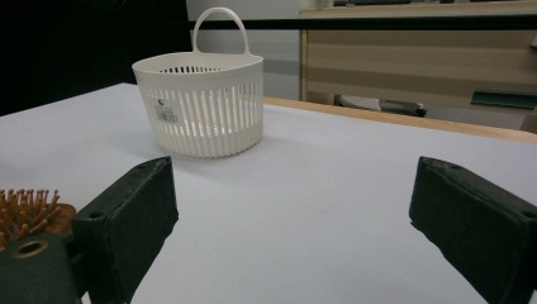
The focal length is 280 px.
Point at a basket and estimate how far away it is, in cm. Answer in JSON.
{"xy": [202, 108], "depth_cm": 28.6}
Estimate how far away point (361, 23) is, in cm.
99.1
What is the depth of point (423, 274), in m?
0.175
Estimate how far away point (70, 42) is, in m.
1.286
